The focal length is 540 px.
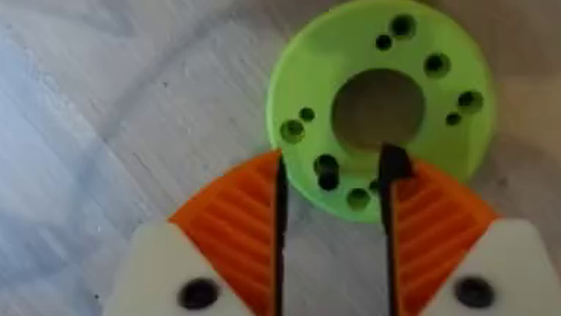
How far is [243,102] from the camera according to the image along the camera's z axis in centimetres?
23.5

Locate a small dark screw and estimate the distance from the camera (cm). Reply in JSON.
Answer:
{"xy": [328, 180], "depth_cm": 21.7}

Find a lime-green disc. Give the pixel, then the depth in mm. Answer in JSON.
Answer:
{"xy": [379, 105], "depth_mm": 225}

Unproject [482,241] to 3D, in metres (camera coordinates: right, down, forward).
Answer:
(0.060, 0.025, 0.155)

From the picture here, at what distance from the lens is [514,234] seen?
0.157 m

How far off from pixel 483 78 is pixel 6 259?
0.232m

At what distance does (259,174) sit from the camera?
187mm

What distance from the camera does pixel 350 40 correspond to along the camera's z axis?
0.204 metres

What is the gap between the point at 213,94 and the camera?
0.236 m

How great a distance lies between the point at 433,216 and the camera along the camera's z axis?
0.165 metres

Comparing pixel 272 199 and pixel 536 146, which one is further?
pixel 536 146

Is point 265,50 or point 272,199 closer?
point 272,199

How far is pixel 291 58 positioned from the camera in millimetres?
208

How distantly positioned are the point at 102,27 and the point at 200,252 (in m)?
0.123

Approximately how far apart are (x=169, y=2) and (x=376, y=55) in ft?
0.297

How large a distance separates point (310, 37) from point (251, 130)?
5.2cm

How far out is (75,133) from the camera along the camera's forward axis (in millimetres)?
248

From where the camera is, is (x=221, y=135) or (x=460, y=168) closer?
(x=460, y=168)

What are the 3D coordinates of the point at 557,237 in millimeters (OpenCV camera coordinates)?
(124, 35, 230)
